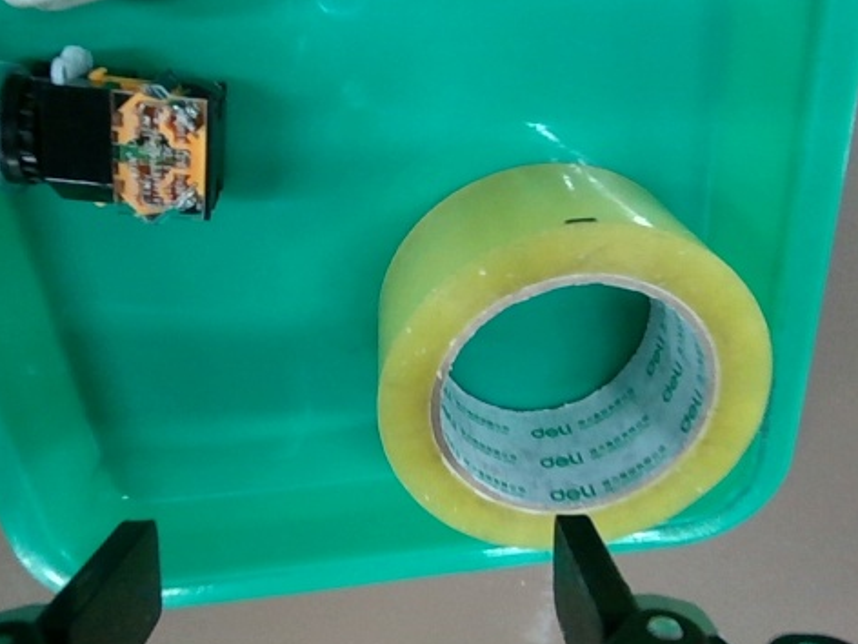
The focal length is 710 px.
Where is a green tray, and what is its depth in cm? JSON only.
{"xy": [629, 0], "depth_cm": 19.2}
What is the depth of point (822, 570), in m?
0.30
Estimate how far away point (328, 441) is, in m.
0.25
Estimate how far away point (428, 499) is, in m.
0.20
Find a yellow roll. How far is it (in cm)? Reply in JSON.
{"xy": [629, 452], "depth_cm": 22.5}
